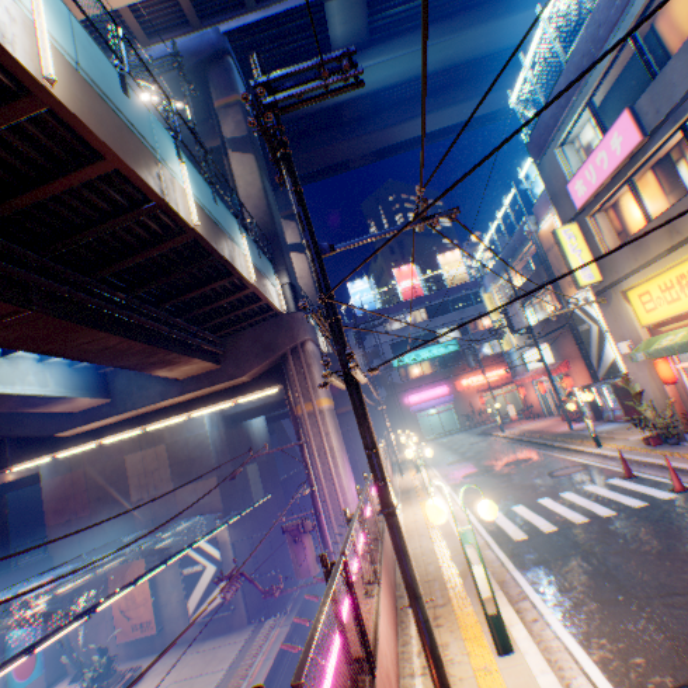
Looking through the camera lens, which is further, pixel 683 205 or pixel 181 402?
pixel 181 402

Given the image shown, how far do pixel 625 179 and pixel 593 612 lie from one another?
12463 mm

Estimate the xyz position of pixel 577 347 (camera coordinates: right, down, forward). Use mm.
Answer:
(13420, 82, 26299)

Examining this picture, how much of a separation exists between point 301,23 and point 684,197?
22.7 metres

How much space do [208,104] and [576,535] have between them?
26.7 m

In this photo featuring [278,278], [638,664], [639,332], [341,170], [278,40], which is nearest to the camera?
[638,664]

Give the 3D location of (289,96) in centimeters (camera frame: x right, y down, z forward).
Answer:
(-90, -410, 712)

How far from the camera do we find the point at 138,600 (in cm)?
2869

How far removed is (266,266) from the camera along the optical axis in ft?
64.4

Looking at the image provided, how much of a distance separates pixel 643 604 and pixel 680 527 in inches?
128

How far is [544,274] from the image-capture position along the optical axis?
28.2 m

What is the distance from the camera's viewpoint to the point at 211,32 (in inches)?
924

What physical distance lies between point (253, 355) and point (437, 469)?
44.2ft

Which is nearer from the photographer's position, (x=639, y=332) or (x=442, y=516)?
(x=442, y=516)

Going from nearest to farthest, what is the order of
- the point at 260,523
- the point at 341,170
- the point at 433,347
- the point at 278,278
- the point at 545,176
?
the point at 545,176 < the point at 278,278 < the point at 260,523 < the point at 341,170 < the point at 433,347

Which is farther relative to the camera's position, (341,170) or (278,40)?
(341,170)

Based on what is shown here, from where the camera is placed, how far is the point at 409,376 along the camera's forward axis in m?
52.8

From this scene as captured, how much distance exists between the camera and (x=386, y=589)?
8.37 m

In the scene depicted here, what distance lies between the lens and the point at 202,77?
24.3 metres

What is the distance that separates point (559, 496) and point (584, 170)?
35.7 feet

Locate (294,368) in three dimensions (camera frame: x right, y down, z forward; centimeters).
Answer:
(-233, 104, 2066)

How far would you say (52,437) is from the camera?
22.5m

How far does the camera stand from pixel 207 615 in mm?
28159
